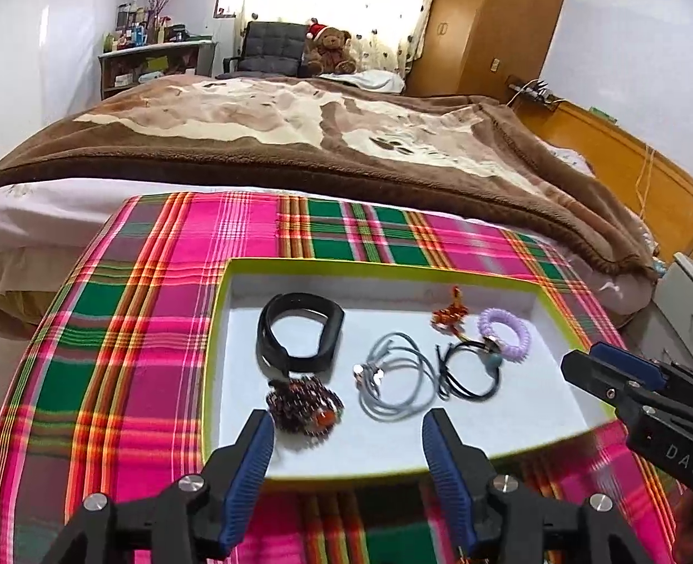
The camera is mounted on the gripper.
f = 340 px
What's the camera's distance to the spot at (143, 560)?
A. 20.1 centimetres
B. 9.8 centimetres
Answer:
B
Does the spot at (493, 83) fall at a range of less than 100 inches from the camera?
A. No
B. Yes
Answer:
B
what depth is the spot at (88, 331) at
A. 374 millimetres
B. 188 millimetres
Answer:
B
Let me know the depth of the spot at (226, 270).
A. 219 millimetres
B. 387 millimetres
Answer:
A
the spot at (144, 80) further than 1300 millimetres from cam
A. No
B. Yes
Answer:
B
